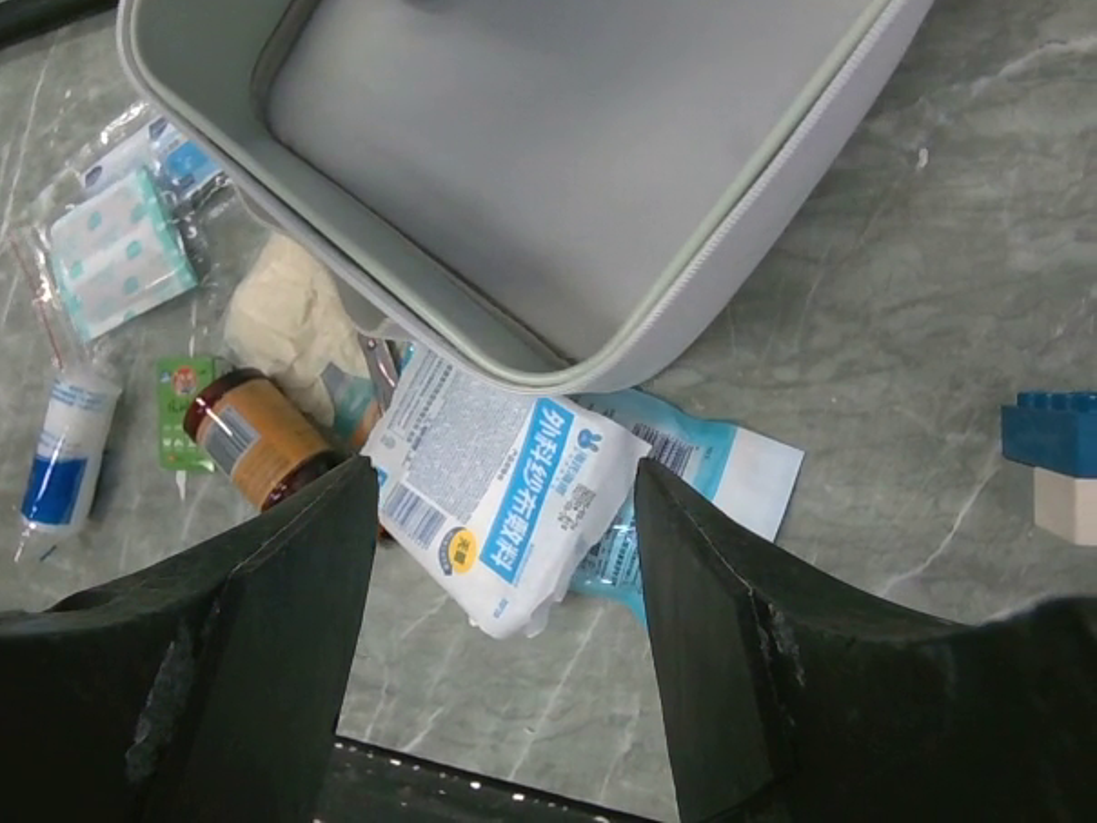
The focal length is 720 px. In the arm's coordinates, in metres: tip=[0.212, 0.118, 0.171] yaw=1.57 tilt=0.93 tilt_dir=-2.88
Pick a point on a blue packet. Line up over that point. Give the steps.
Blue packet: pixel (743, 469)
Where the gripper would land: (644, 431)
Gap right in the picture ≈ 0.039 m
Gap up in the picture ≈ -0.014 m
Picture right, in the arm's axes = (cos(yaw), sin(yaw)) = (cos(1.57), sin(1.57)) = (0.001, 1.000)
Picture up, in the arm's axes = (-sin(yaw), cos(yaw)) = (-1.000, 0.001)
Move = gap right × picture right + gap up × picture up = 0.039 × (0.001, 1.000) + (-0.014) × (-1.000, 0.001) = (0.014, 0.039) m
Target = tip + move = (0.212, 0.118) + (0.014, 0.039) = (0.226, 0.157) m
Length of the move = √(0.014² + 0.039²) = 0.041 m
Lined up to begin with (within 0.02 m)? 0.041 ≥ 0.02, so no
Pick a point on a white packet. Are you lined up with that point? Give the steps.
White packet: pixel (502, 485)
Where the gripper would land: (644, 431)
Gap right in the picture ≈ -0.051 m
Gap up in the picture ≈ -0.021 m
Picture right, in the arm's axes = (cos(yaw), sin(yaw)) = (cos(1.57), sin(1.57)) = (0.001, 1.000)
Picture up, in the arm's axes = (-sin(yaw), cos(yaw)) = (-1.000, 0.001)
Move = gap right × picture right + gap up × picture up = -0.051 × (0.001, 1.000) + (-0.021) × (-1.000, 0.001) = (0.021, -0.051) m
Target = tip + move = (0.212, 0.118) + (0.021, -0.051) = (0.233, 0.067) m
Length of the move = √(0.021² + (-0.051)²) = 0.055 m
Lined up (within 0.02 m)? 0.055 ≥ 0.02, so no
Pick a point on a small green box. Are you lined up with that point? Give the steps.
Small green box: pixel (182, 376)
Where the gripper would land: (644, 431)
Gap right in the picture ≈ -0.229 m
Gap up in the picture ≈ 0.023 m
Picture right, in the arm's axes = (cos(yaw), sin(yaw)) = (cos(1.57), sin(1.57)) = (0.001, 1.000)
Picture up, in the arm's axes = (-sin(yaw), cos(yaw)) = (-1.000, 0.001)
Move = gap right × picture right + gap up × picture up = -0.229 × (0.001, 1.000) + 0.023 × (-1.000, 0.001) = (-0.023, -0.229) m
Target = tip + move = (0.212, 0.118) + (-0.023, -0.229) = (0.189, -0.111) m
Length of the move = √((-0.023)² + (-0.229)²) = 0.230 m
Lined up (within 0.02 m)? 0.230 ≥ 0.02, so no
